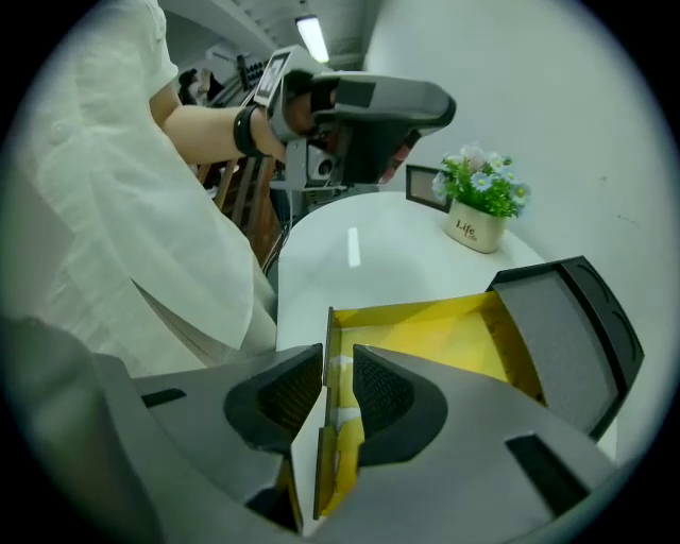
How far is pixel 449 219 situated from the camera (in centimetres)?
29.2

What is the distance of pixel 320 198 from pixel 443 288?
2630 millimetres

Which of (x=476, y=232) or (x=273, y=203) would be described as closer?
(x=476, y=232)

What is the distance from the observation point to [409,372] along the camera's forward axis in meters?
0.065

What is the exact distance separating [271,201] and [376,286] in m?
1.771

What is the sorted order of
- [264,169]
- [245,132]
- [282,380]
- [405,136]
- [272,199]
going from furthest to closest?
1. [272,199]
2. [264,169]
3. [245,132]
4. [405,136]
5. [282,380]

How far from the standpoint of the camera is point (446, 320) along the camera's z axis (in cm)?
18.3

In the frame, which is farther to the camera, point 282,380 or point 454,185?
point 454,185

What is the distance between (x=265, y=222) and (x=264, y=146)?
58.49 inches

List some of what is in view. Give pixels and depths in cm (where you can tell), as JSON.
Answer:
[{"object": "black box", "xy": [574, 329]}, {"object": "open drawer", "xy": [446, 329], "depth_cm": 17.4}, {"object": "white tabletop", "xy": [361, 265], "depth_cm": 28.6}]

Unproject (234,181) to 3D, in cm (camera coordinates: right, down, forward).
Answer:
(-88.9, -74.6, 110.7)

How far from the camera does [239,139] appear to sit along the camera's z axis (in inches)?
5.33

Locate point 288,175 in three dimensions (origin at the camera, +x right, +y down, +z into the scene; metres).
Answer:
(-0.051, -0.093, 0.143)

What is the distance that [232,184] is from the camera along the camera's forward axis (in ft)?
3.596

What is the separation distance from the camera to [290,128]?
112mm

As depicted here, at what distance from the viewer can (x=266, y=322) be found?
205 millimetres

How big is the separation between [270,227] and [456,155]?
64.47 inches

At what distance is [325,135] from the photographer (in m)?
0.132
